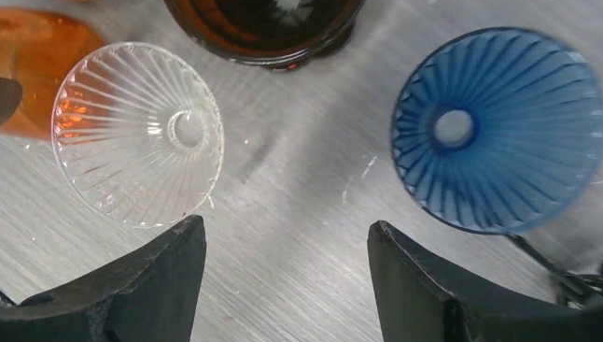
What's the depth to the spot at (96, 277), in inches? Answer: approx. 3.5 in
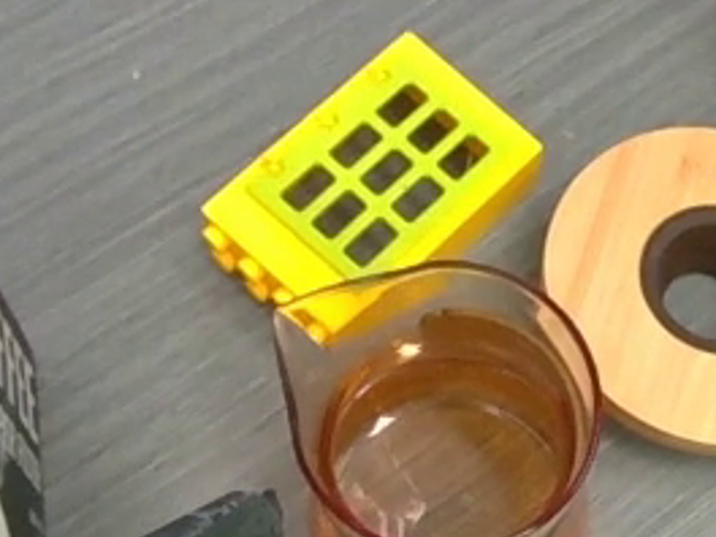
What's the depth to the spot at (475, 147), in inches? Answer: approx. 16.2 in
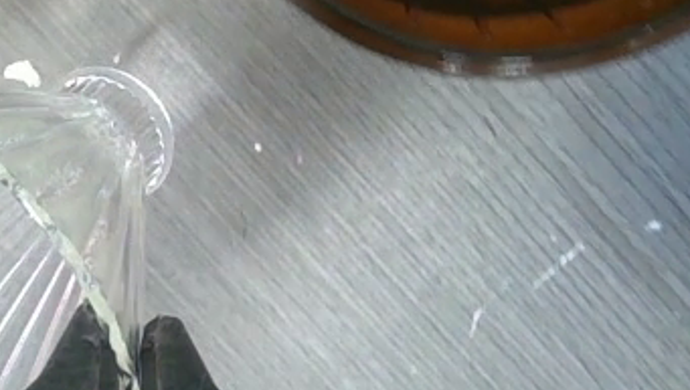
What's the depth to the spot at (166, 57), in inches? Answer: approx. 9.1 in
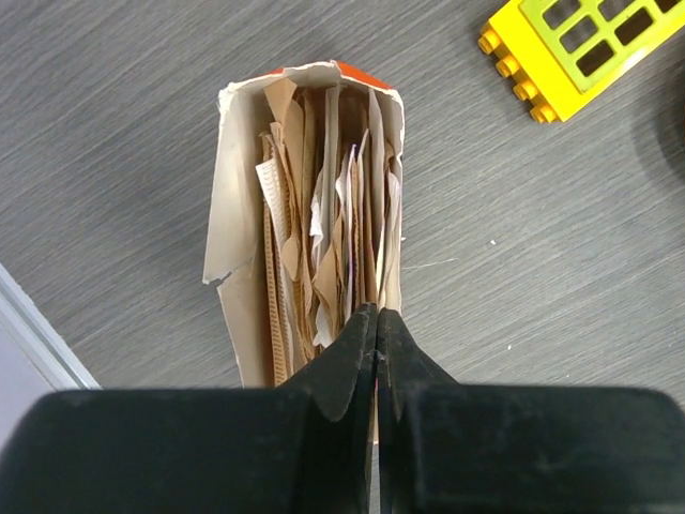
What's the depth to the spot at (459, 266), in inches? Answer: approx. 11.4 in
